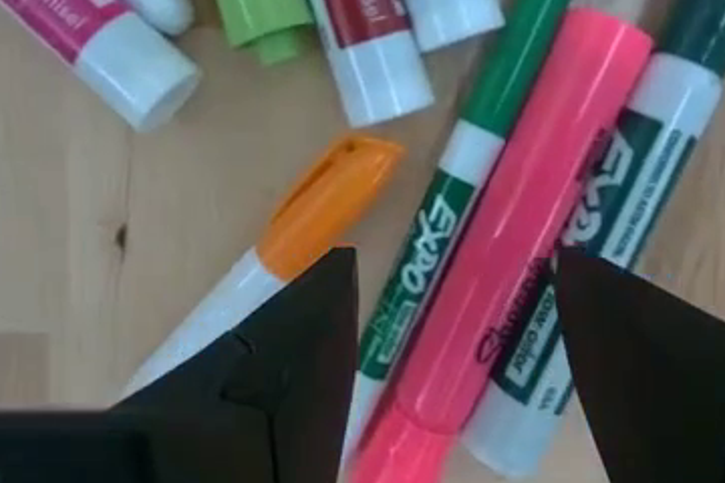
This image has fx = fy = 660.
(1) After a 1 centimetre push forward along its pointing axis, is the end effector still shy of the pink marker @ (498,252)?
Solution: Yes.
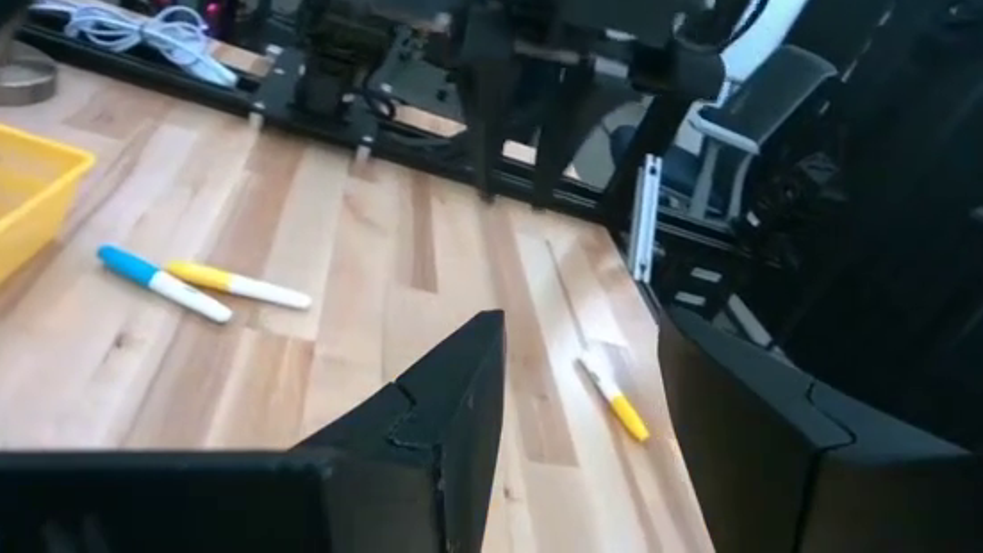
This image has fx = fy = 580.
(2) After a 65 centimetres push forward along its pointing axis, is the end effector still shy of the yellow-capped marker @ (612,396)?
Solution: No.
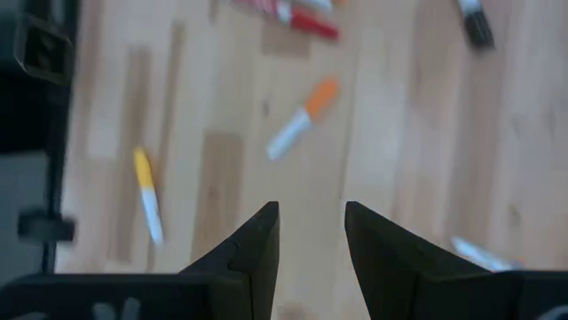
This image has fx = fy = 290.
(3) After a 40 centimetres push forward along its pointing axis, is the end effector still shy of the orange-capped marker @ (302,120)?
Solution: No.
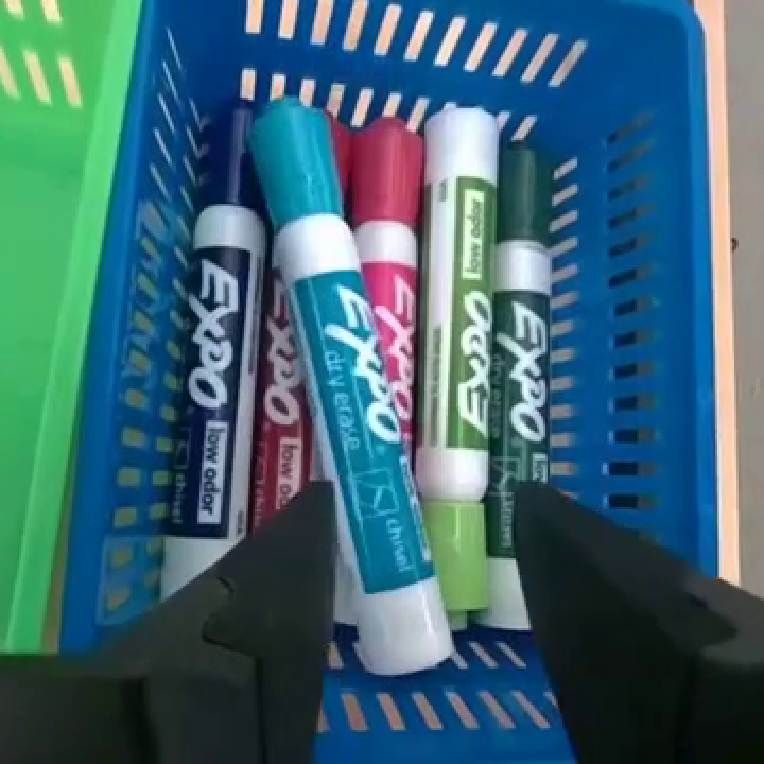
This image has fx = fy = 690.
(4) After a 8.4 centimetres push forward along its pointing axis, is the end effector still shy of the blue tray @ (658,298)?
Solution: No.
